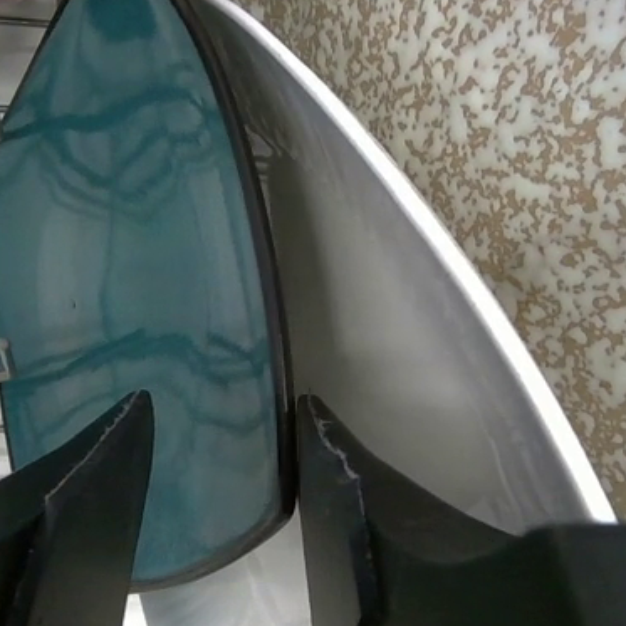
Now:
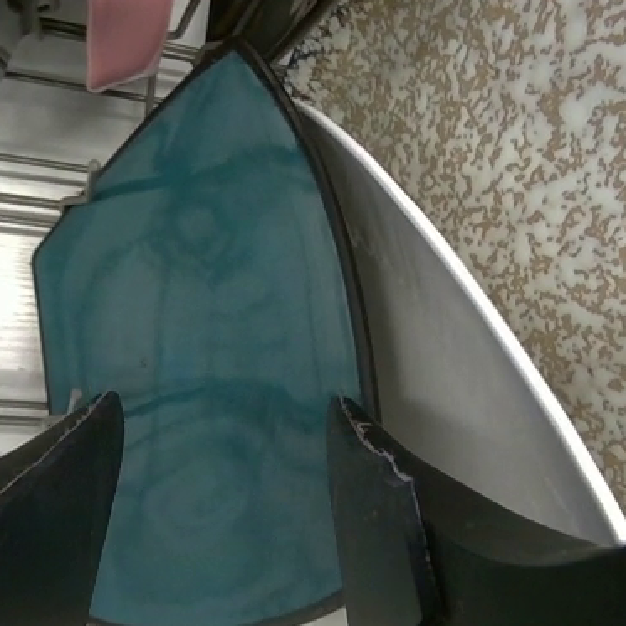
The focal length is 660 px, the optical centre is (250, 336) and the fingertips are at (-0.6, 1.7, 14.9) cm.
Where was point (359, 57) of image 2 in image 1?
out of view
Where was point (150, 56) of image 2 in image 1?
out of view
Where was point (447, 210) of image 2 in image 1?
[377, 96]
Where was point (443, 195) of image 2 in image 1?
[372, 80]
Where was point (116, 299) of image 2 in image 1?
[47, 250]
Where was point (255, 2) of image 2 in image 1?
out of view
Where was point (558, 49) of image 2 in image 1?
out of view
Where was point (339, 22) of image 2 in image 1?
out of view
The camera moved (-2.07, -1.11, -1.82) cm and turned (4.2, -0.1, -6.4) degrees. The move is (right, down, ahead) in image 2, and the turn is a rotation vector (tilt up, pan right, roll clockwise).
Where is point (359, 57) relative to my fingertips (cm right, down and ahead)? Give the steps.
Match in image 1: out of view, so can't triangulate
Estimated depth ≈ 25.5 cm
Right of the camera = (x − centre x) × depth ÷ focal length = (359 − 250) × 25.5 ÷ 660 = 4.2 cm
Down from the camera = (y − centre y) × depth ÷ focal length = (57 − 336) × 25.5 ÷ 660 = -10.8 cm
Offset = (right, down, depth) − fingertips = (4.2, -10.8, 25.5) − (-0.6, 1.7, 14.9) = (4.8, -12.5, 10.6) cm
Between the fingers? no
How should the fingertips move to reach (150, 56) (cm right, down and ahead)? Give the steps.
Match in image 1: out of view, so can't triangulate
Estimated depth ≈ 22.2 cm
Right of the camera = (x − centre x) × depth ÷ focal length = (150 − 250) × 22.2 ÷ 660 = -3.4 cm
Down from the camera = (y − centre y) × depth ÷ focal length = (56 − 336) × 22.2 ÷ 660 = -9.4 cm
Offset = (right, down, depth) − fingertips = (-3.4, -9.4, 22.2) − (-0.6, 1.7, 14.9) = (-2.8, -11.1, 7.3) cm
Between the fingers? no
